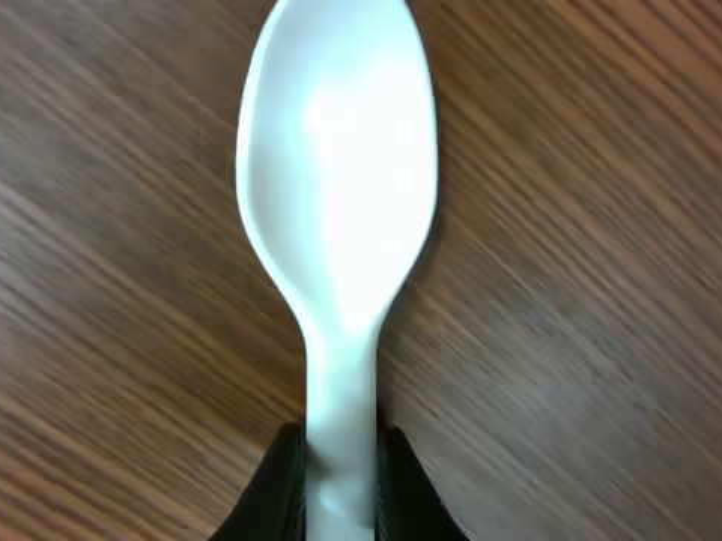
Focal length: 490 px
### Tell me the distance from the viewpoint to the spot at pixel <704, 57>. Report lengths in cm.
9.0 cm.

### Depth to the spot at pixel <337, 483>, please. Report lengths in cm.
8.8 cm.

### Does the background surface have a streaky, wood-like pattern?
Yes, it does

### Judge whether the spot at pixel <677, 448> lies more than 26 cm away from the camera. Return a boolean.
False

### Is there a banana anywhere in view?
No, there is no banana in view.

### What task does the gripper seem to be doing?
Gripping a spoon

